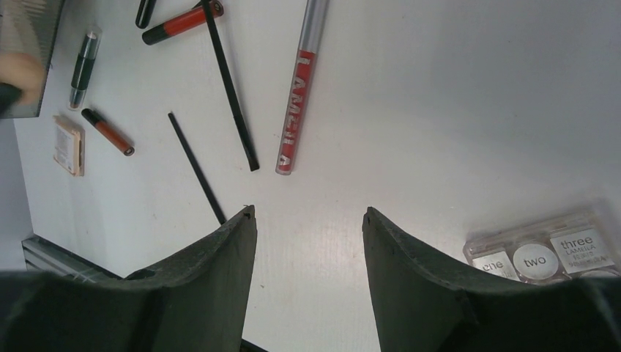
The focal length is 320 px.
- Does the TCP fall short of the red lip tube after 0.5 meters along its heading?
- No.
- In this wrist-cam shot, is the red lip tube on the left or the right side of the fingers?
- Left.
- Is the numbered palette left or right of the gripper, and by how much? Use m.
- Right by 0.129 meters.
